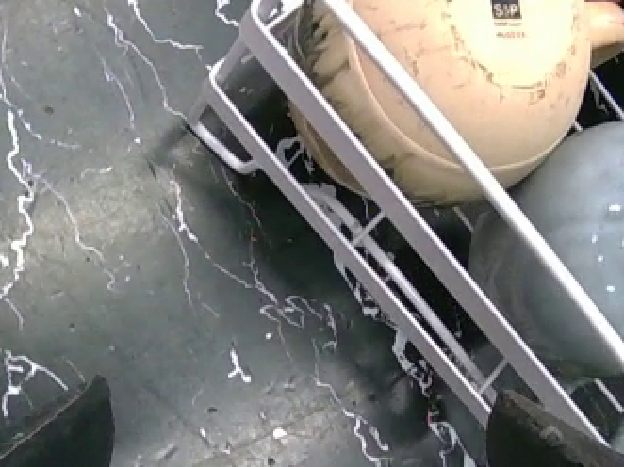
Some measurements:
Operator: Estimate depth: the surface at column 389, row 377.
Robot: 0.342 metres
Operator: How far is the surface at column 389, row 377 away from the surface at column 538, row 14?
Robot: 0.176 metres
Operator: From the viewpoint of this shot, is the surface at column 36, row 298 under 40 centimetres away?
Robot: yep
